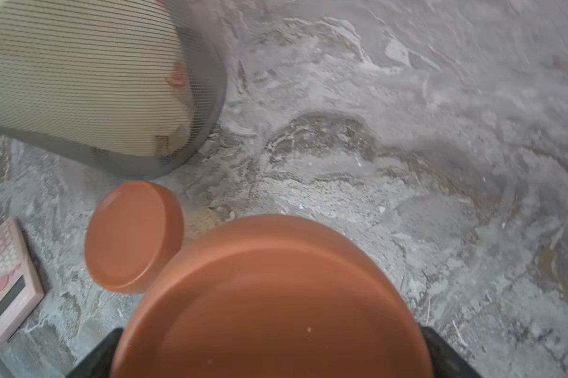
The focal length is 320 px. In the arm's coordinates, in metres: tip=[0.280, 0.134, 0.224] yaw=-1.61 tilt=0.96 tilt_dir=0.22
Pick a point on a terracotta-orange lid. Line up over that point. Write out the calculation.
Terracotta-orange lid: at (271, 357)
Going straight down, the gripper lands at: (276, 347)
Offset right in the image ≈ 0.005 m
Offset up in the image ≈ -0.002 m
Image right, in the arm's axes = (cos(yaw), sin(yaw)) = (cos(-1.61), sin(-1.61)) = (-0.039, -0.999)
Image up, in the arm's axes = (-sin(yaw), cos(yaw)) = (0.999, -0.039)
Move = offset right · image right + offset up · image up = 0.005 · (-0.039, -0.999) + (-0.002) · (0.999, -0.039) = (-0.002, -0.005) m
Target = tip + move = (0.280, 0.134) + (-0.002, -0.005) = (0.278, 0.129) m
Length of the move = √((-0.002)² + (-0.005)²) = 0.005 m
Lined up before moving (within 0.02 m)? 0.005 < 0.02, so yes
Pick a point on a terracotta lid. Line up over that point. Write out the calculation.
Terracotta lid: at (132, 234)
Going straight down, the gripper lands at: (276, 347)
Offset right in the image ≈ -0.153 m
Offset up in the image ≈ 0.066 m
Image right, in the arm's axes = (cos(yaw), sin(yaw)) = (cos(-1.61), sin(-1.61)) = (-0.039, -0.999)
Image up, in the arm's axes = (-sin(yaw), cos(yaw)) = (0.999, -0.039)
Move = offset right · image right + offset up · image up = -0.153 · (-0.039, -0.999) + 0.066 · (0.999, -0.039) = (0.072, 0.150) m
Target = tip + move = (0.280, 0.134) + (0.072, 0.150) = (0.352, 0.284) m
Length of the move = √(0.072² + 0.150²) = 0.166 m
Lined up before moving (within 0.02 m)? 0.166 ≥ 0.02, so no
